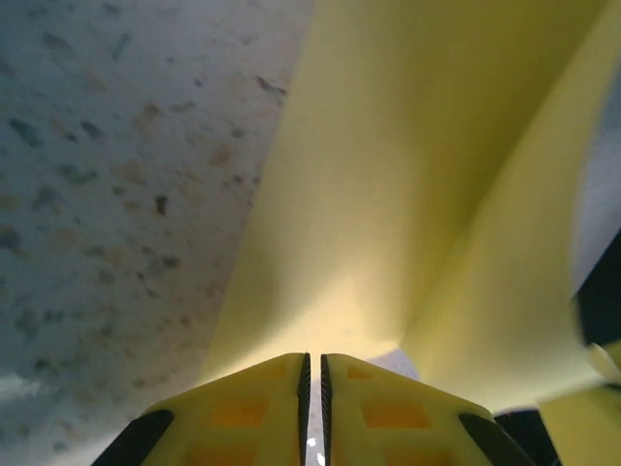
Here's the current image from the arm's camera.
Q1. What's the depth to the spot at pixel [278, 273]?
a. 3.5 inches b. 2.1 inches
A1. a

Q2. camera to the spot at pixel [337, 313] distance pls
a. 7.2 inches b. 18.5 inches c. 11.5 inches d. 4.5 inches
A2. d

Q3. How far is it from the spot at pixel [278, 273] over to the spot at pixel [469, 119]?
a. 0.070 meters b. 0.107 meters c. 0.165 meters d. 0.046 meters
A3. a

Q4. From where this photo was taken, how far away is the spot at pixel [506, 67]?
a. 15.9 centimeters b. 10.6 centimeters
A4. b

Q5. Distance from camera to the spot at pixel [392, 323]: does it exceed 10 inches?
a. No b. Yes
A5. a

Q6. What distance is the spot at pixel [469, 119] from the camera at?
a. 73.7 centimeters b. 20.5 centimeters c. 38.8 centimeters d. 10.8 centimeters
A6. d

